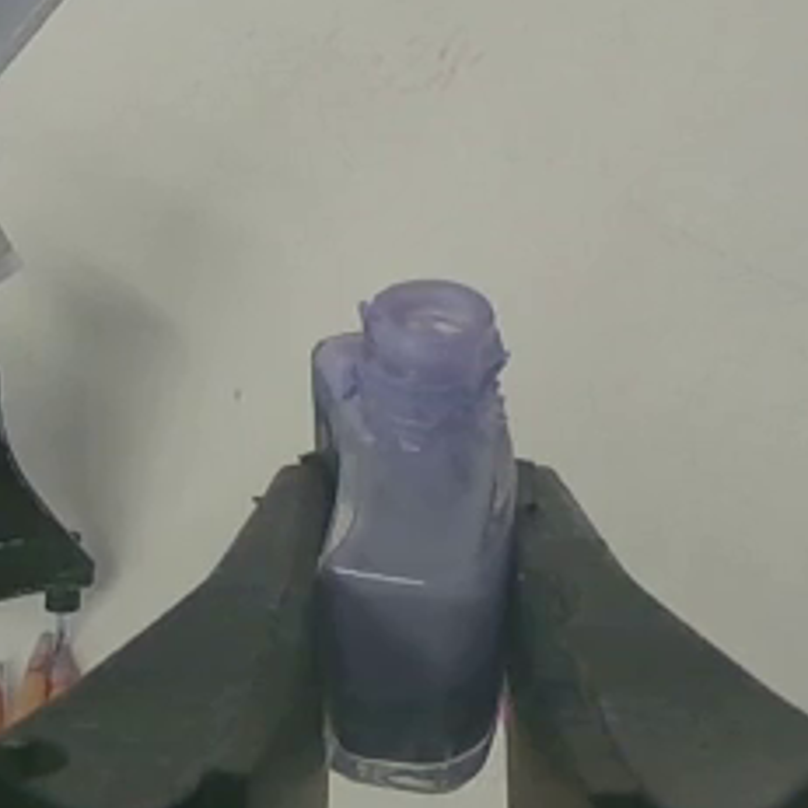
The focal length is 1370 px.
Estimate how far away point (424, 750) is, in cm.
12.4
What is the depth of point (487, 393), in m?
0.13
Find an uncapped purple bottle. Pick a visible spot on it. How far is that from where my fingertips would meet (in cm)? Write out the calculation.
Where the fingertips would meet: pixel (425, 493), depth ≈ 14.9 cm
Uncapped purple bottle: pixel (417, 610), depth ≈ 11.7 cm
Ahead = object depth - fingertip depth = 11.7 - 14.9 = -3.2 cm
Right of the fingertips ≈ 0.0 cm
Down from the fingertips ≈ 0.6 cm
Distance = √(ahead² + right² + down²) = √((-3.2)² + 0.0² + 0.6²) = 3.3 cm
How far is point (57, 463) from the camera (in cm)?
68.4
